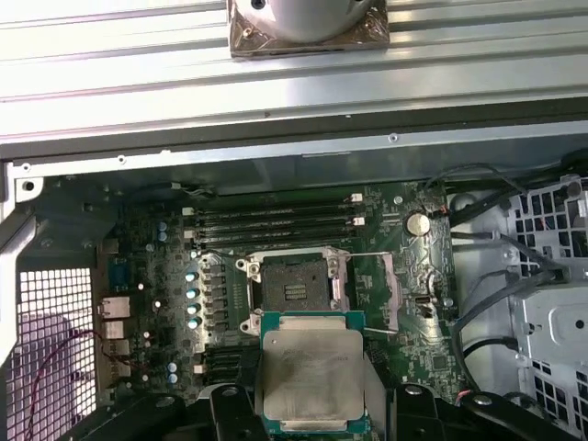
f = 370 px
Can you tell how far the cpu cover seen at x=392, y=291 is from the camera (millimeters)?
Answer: Approximately 323 millimeters.
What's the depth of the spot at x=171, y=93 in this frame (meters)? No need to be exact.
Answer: Roughly 0.37 meters.
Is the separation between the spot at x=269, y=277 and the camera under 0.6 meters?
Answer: Yes.
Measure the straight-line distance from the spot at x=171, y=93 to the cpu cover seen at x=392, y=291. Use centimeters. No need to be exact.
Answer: About 29 centimeters, straight-line.
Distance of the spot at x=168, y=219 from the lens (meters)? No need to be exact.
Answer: Its depth is about 0.33 meters.
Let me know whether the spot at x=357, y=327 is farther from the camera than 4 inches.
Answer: Yes.
